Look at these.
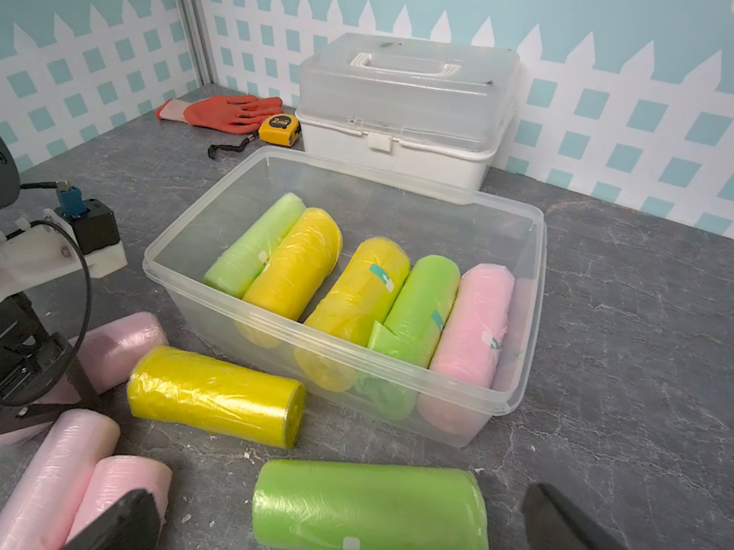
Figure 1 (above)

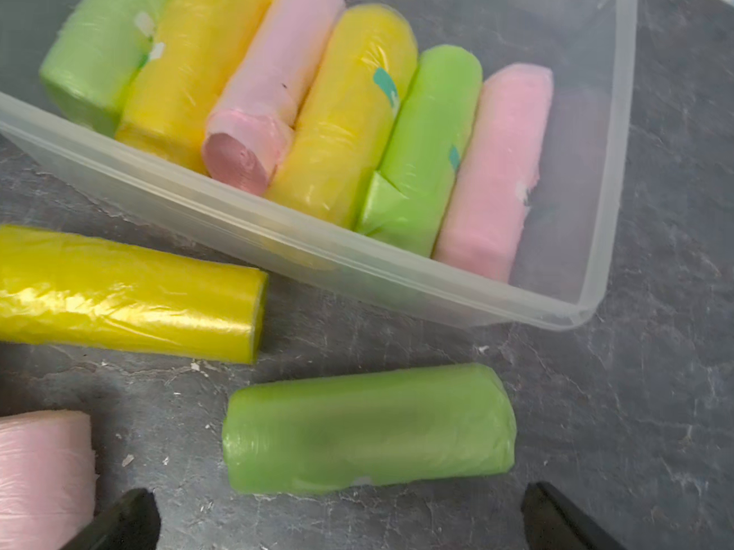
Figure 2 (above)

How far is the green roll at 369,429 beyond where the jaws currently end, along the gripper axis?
0.075 metres.
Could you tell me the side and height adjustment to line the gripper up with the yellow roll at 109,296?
0.106 metres to the left, 0.014 metres up.
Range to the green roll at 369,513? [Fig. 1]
0.230 metres.
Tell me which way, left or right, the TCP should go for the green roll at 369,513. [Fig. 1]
Right.
